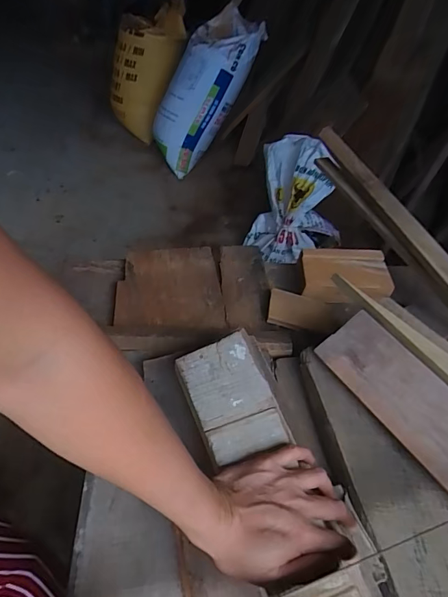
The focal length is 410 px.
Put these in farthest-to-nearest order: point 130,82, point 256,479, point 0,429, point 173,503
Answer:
point 130,82 > point 0,429 > point 256,479 > point 173,503

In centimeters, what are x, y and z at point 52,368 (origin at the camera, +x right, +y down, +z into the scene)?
(-8.5, 3.5, 20.2)

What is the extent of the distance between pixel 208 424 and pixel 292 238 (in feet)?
4.013

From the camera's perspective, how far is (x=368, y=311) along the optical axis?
0.532 m

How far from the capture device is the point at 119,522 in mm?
416

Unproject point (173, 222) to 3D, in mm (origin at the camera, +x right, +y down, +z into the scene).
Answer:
(-236, -354, 1911)

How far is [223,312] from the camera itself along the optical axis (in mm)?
628

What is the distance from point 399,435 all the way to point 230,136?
2071mm

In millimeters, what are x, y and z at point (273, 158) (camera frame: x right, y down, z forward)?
(195, -551, 1600)

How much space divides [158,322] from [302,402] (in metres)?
0.234

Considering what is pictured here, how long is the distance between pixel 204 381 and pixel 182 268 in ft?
0.888

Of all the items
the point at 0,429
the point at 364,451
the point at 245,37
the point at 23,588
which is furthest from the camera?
the point at 245,37

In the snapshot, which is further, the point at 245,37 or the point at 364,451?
the point at 245,37

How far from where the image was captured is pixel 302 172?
1.471 meters

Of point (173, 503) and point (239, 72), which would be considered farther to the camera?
point (239, 72)

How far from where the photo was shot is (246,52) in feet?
6.226

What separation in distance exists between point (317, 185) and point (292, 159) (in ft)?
0.726

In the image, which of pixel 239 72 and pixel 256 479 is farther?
pixel 239 72

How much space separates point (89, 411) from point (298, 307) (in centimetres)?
46.0

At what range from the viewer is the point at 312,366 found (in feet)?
1.707

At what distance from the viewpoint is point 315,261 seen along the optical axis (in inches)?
26.48

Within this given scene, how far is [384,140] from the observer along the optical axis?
170.5 cm

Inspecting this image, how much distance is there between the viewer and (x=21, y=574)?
1.813 feet
